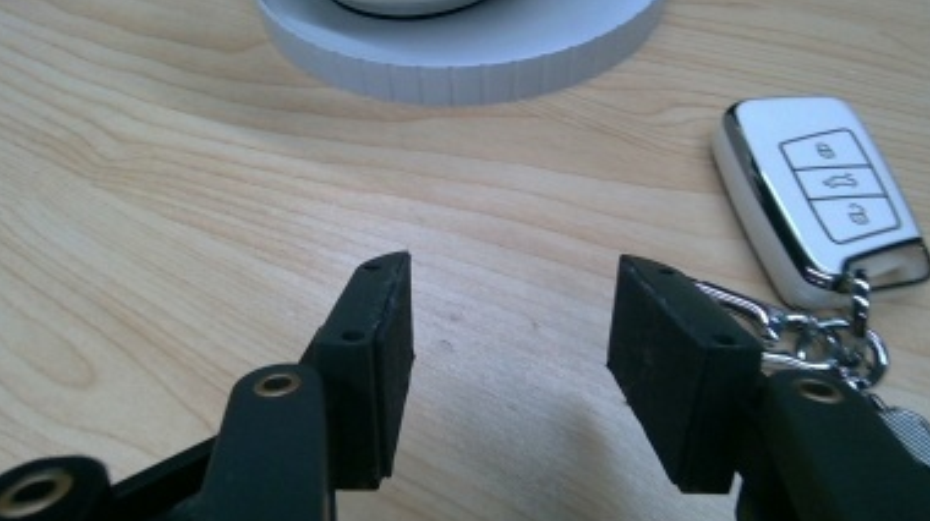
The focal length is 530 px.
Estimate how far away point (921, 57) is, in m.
0.186
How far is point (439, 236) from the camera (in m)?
0.150
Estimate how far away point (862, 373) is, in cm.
11.8
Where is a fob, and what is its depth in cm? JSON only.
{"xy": [825, 214], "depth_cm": 12.9}
